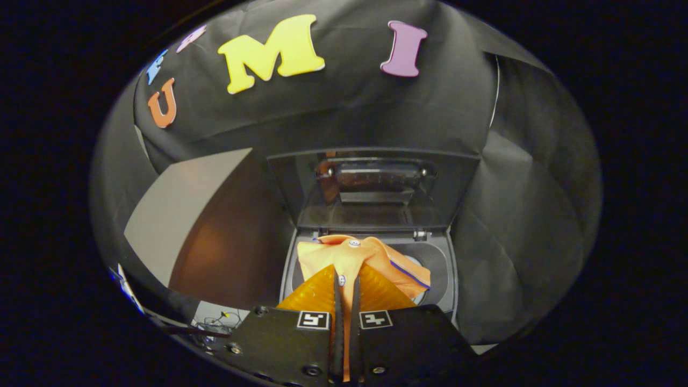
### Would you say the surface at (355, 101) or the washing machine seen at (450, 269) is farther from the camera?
the surface at (355, 101)

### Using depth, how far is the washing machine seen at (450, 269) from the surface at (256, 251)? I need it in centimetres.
40.6 centimetres

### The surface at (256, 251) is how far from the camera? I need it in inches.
12.0 inches

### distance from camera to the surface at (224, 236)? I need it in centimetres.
22.1 centimetres

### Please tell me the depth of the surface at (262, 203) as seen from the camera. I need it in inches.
13.7 inches

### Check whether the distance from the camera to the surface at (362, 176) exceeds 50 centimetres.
no

